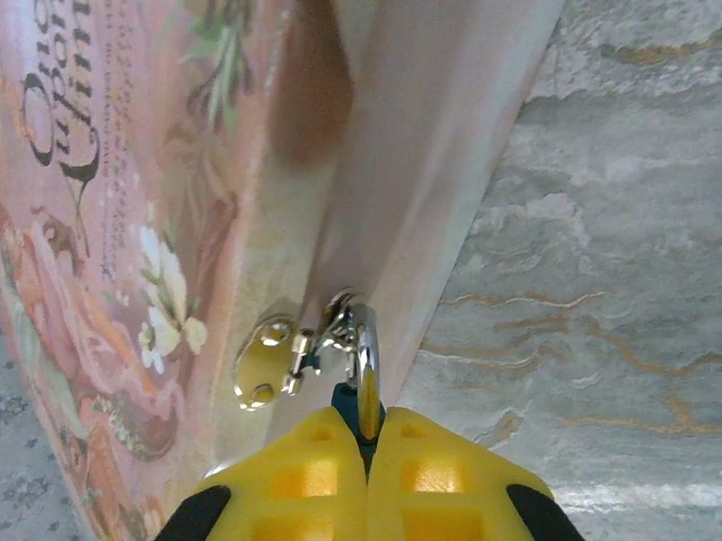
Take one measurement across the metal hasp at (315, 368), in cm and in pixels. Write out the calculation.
Physical size ≈ 2.7 cm
Edge pixels: (233, 373), (377, 365)
Size in the image = √((377 − 233)² + (373 − 365)²) = 144 px
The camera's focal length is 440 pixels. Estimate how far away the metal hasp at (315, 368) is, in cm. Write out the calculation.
Distance = focal length × physical size ÷ size in the image = 440 × 2.7 ÷ 144 = 8.2 cm
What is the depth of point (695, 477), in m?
0.107
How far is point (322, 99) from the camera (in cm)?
6.4
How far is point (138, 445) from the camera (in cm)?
11.5
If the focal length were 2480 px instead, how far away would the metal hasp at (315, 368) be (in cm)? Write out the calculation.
Distance = focal length × physical size ÷ size in the image = 2480 × 2.7 ÷ 144 = 46.5 cm
